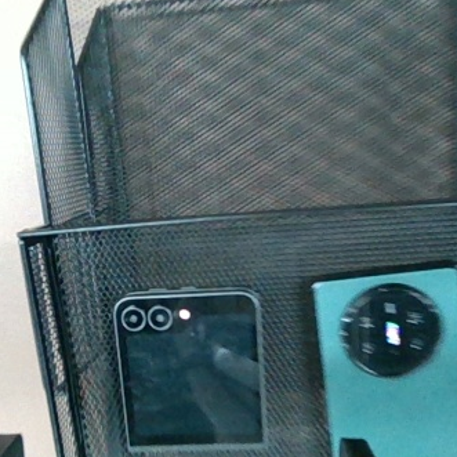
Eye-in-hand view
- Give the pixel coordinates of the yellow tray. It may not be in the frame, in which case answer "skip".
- skip
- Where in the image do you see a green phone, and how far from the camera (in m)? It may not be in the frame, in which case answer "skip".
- (403,394), 0.253 metres
